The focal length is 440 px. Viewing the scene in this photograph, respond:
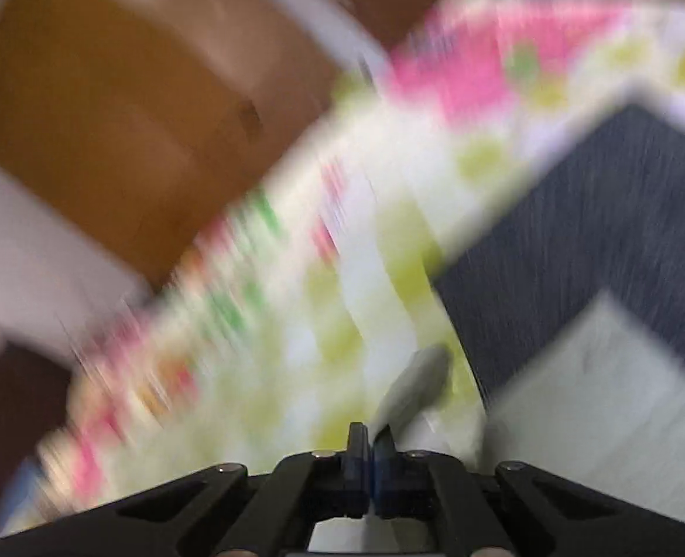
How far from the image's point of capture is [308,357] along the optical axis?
452 mm

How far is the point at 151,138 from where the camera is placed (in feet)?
6.90

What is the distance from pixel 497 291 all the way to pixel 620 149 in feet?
0.36

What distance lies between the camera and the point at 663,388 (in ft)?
0.46

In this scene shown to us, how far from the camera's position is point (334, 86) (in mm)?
2084

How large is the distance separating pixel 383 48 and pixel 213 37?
1.07 meters

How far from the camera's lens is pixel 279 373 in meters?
0.48

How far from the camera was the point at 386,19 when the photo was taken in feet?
7.75

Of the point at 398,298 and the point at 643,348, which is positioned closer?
the point at 643,348

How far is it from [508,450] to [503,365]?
1.87 inches

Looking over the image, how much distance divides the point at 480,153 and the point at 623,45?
23.7 cm

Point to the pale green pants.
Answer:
[411, 387]

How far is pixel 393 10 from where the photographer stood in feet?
7.66

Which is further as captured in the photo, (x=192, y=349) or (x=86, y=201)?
(x=86, y=201)

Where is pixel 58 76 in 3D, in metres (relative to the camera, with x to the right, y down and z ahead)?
(-1.574, -1.169, 1.855)

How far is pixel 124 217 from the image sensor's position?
229.9 centimetres

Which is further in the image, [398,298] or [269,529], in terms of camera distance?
[398,298]

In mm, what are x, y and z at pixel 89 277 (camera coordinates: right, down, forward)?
(-1438, -48, 2186)
